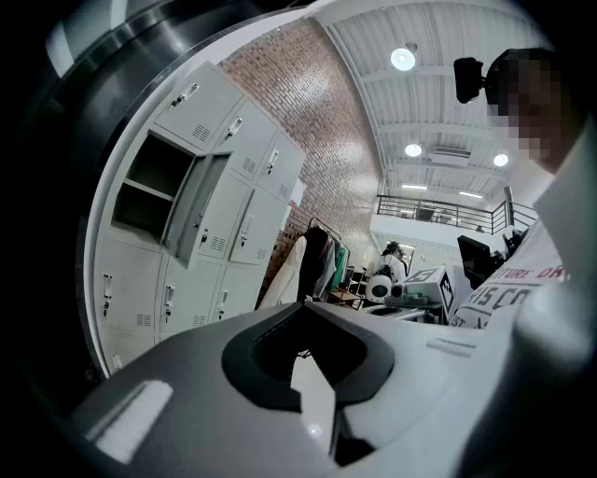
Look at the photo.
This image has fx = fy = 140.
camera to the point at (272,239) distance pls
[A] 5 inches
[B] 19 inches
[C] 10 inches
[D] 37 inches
[D] 37 inches
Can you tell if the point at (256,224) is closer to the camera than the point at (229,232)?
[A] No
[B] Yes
[A] No
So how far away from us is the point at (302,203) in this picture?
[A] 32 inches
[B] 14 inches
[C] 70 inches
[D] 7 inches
[C] 70 inches
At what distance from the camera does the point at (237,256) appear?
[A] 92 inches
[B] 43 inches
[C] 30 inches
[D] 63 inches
[C] 30 inches
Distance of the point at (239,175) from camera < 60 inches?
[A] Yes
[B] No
[A] Yes
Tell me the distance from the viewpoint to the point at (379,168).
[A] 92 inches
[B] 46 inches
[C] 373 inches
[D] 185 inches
[D] 185 inches
